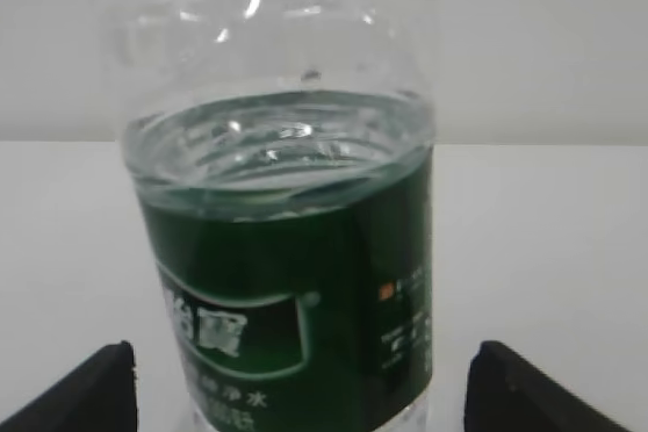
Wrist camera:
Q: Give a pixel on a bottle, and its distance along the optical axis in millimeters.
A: (285,299), 99 mm
